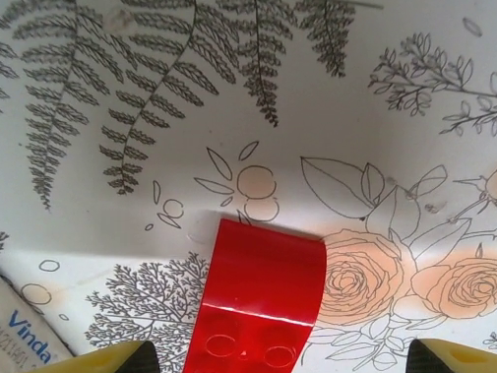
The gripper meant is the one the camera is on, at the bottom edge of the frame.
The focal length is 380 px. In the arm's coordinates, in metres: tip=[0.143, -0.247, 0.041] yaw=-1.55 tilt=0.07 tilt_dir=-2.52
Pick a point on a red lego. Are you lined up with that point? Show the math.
Red lego: pixel (255, 321)
Where the gripper would land: (279, 320)
Gap right in the image ≈ -0.007 m
Gap up in the image ≈ 0.000 m
Image right, in the arm's axes = (cos(yaw), sin(yaw)) = (cos(-1.55), sin(-1.55)) = (0.021, -1.000)
Image up, in the arm's axes = (-sin(yaw), cos(yaw)) = (1.000, 0.021)
Move = gap right × image right + gap up × image up = -0.007 × (0.021, -1.000) + 0.000 × (1.000, 0.021) = (0.000, 0.007) m
New position = tip + move = (0.143, -0.247) + (0.000, 0.007) = (0.143, -0.240) m
Length of the move = √(0.000² + 0.007²) = 0.007 m
Lined up (within 0.02 m)? 0.007 < 0.02, so yes
